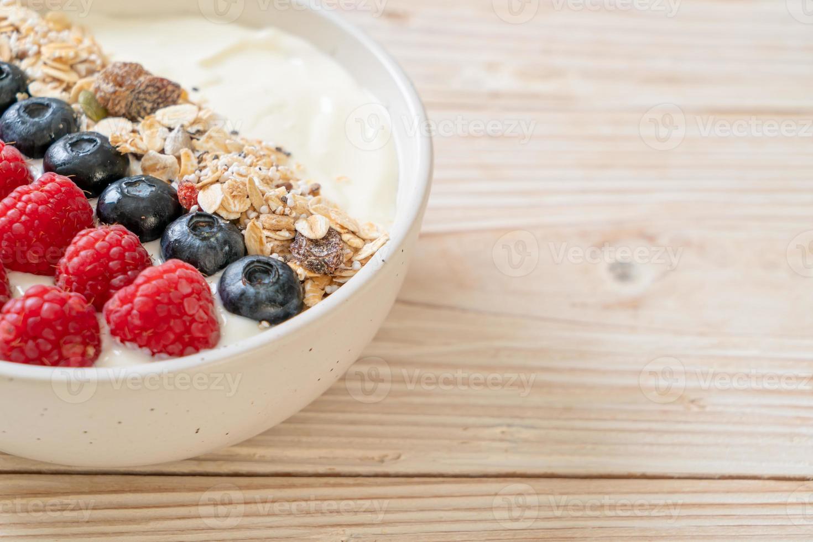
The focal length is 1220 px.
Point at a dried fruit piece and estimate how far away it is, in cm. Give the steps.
Pixel: (151, 97)
Opposite edges: (124, 111), (177, 84)
Span in pixels = sqrt((177 - 124)^2 + (111 - 84)^2) = 59 px
True span: about 1.3 cm
Depth = focal length * true span / span in pixels = 1220 * 1.3 / 59 = 26.9 cm
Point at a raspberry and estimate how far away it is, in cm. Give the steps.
Pixel: (166, 311)
Opposite edges: (104, 309), (214, 313)
Span in pixels = sqrt((214 - 104)^2 + (313 - 309)^2) = 110 px
True span: about 2.1 cm
Depth = focal length * true span / span in pixels = 1220 * 2.1 / 110 = 23.3 cm
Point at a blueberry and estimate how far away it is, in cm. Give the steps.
Pixel: (261, 289)
Opposite edges: (220, 280), (302, 300)
Span in pixels = sqrt((302 - 220)^2 + (300 - 280)^2) = 84 px
True span: about 1.6 cm
Depth = focal length * true span / span in pixels = 1220 * 1.6 / 84 = 23.2 cm
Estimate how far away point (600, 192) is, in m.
0.34
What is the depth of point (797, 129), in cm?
37.0
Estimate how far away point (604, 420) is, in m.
0.28
